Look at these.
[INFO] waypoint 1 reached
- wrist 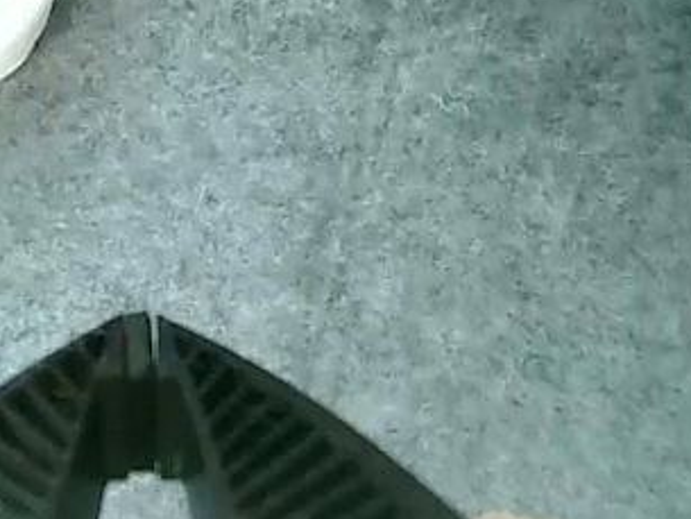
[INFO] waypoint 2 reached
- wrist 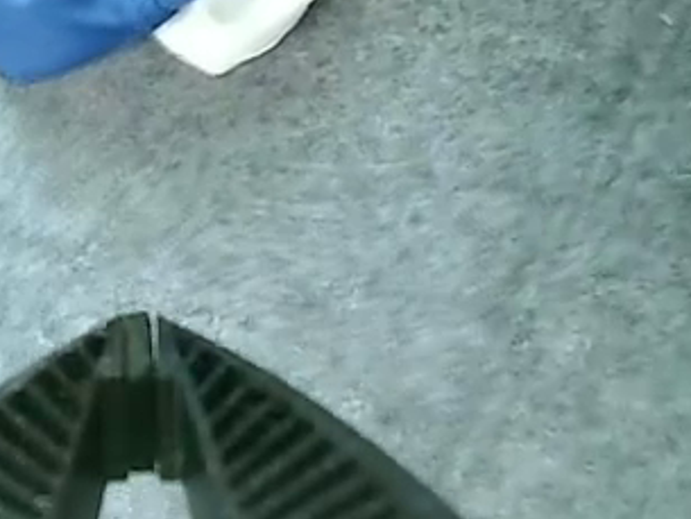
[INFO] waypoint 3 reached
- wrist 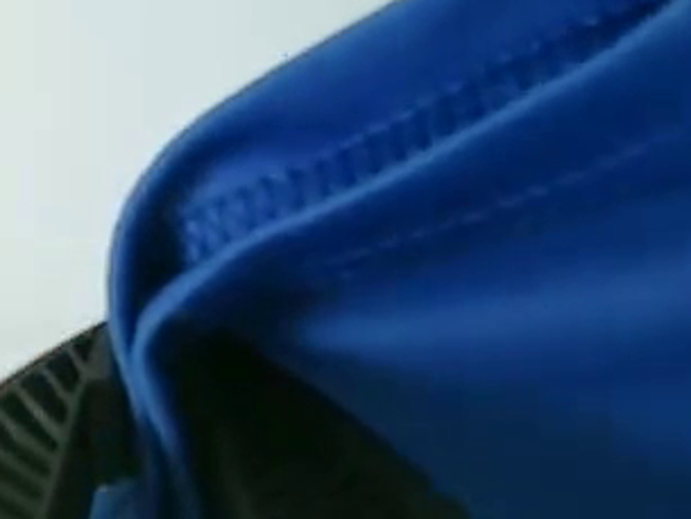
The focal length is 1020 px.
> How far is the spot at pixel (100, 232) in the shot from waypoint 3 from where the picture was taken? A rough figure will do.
approx. 319 millimetres
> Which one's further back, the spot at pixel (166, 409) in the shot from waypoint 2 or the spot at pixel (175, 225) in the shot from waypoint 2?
the spot at pixel (175, 225) in the shot from waypoint 2
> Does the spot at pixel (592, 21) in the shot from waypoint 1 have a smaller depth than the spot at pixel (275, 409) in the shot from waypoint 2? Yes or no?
no
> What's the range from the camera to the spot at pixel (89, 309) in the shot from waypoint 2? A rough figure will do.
approx. 280 millimetres
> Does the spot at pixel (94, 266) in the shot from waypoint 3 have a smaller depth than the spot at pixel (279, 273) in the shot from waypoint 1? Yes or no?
no
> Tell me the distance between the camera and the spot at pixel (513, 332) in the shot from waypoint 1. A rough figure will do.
approx. 253 millimetres
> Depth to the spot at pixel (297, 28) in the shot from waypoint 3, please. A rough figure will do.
approx. 269 millimetres
